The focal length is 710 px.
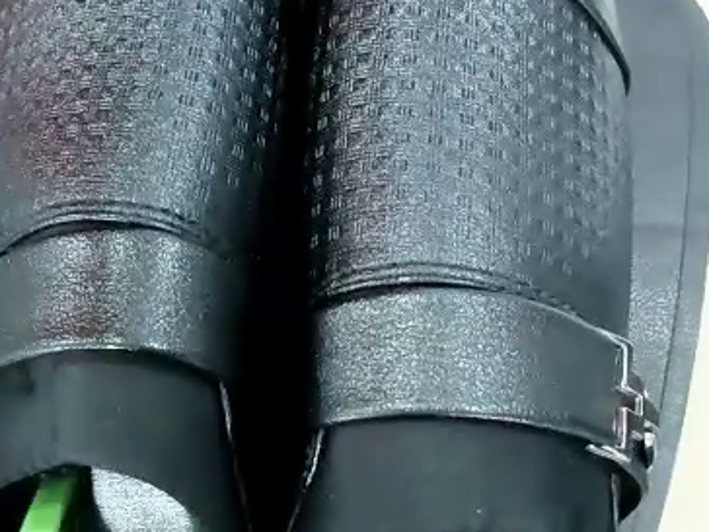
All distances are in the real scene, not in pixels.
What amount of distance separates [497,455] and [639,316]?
0.387 ft

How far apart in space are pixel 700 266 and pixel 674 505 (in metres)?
0.155

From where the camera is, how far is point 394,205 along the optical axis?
0.110m

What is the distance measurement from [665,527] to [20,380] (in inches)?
11.64

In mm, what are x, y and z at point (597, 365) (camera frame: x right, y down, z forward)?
(38, 15, 104)

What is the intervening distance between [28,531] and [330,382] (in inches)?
2.04

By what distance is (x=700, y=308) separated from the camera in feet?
0.649

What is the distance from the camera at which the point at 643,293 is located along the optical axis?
0.632 ft

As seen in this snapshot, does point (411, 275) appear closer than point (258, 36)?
Yes

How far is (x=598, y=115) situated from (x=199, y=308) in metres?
0.078

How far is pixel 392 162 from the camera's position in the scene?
112 mm

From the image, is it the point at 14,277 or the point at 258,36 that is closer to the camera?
the point at 14,277

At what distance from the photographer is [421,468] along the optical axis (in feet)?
0.305

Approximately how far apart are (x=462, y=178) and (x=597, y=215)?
26mm

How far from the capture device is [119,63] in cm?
11.1

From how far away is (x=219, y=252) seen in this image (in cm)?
11.0

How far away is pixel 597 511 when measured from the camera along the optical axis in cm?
10.0

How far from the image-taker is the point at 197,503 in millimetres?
95

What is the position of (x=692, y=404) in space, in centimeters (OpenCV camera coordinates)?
(16.0, 6.2, 30.1)

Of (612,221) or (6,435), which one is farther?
(612,221)

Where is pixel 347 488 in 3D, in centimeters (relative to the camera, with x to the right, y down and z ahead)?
(0.0, 3.1, 9.5)
